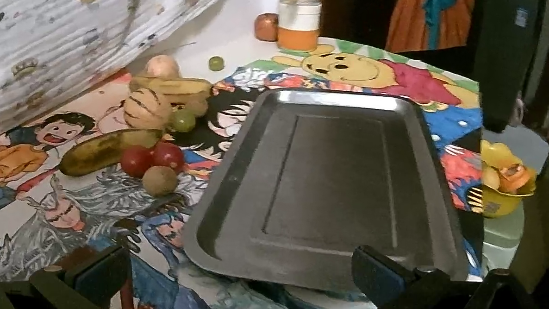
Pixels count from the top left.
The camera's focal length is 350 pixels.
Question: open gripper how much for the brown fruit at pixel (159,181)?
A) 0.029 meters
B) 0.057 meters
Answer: A

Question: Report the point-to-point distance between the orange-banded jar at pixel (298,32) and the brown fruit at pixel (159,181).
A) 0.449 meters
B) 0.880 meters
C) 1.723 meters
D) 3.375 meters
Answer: A

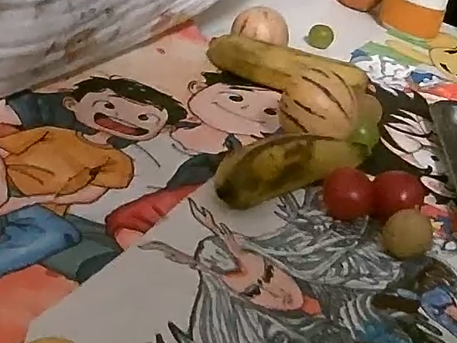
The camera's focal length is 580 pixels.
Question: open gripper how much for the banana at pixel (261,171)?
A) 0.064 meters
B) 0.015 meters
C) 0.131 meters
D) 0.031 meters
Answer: D

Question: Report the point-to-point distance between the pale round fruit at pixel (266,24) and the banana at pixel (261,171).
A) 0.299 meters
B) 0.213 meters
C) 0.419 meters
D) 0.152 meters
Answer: B

